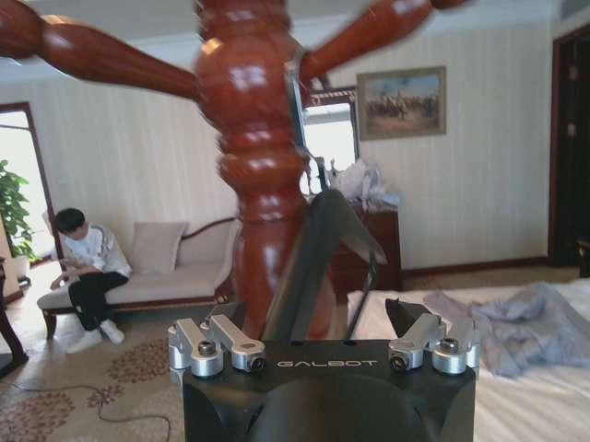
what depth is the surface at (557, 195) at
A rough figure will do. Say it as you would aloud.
three hundred thirty-seven centimetres
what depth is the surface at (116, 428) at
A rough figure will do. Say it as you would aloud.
one hundred ninety centimetres
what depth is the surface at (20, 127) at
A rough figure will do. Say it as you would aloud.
three hundred fifty-three centimetres
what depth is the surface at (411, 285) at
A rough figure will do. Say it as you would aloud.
three hundred forty-four centimetres
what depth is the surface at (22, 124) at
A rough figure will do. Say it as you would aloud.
three hundred forty-nine centimetres
